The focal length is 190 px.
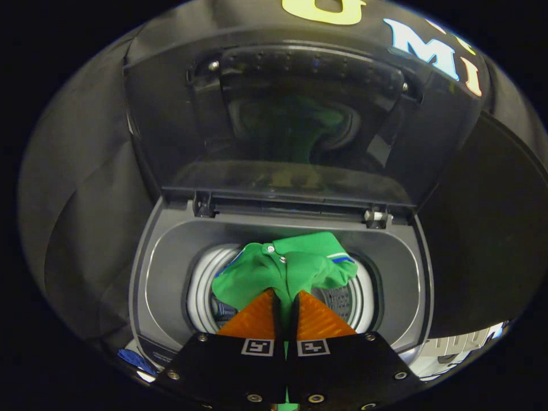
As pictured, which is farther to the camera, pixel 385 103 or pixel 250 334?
pixel 385 103

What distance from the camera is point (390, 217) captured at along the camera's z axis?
0.756 ft

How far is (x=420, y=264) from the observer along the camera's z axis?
0.191 m

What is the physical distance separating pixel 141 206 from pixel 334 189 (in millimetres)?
604

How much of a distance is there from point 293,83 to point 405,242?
0.264 metres

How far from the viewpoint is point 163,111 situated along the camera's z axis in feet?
0.498

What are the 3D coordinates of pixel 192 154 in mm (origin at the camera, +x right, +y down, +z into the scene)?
(-98, -69, 200)

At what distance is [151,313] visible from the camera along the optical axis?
15.1 cm

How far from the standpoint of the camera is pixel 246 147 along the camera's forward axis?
189mm

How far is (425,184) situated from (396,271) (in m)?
0.148

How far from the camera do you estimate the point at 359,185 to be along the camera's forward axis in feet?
0.706

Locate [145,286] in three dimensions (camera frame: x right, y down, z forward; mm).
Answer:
(-163, 111, 169)

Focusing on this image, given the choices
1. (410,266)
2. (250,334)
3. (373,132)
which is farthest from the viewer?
(410,266)

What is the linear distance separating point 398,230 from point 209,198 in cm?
26.9

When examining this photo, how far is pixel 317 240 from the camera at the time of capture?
18.6cm

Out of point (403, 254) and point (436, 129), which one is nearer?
point (436, 129)

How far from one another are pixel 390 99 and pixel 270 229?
21.2 cm

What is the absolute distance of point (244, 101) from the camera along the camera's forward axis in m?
0.147

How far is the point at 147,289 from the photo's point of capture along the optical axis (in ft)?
0.551

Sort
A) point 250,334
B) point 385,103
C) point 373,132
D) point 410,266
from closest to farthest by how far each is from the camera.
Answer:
point 250,334 < point 385,103 < point 373,132 < point 410,266

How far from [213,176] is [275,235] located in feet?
0.380

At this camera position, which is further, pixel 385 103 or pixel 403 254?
pixel 403 254

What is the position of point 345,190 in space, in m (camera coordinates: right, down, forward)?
(0.089, -0.023, 0.223)
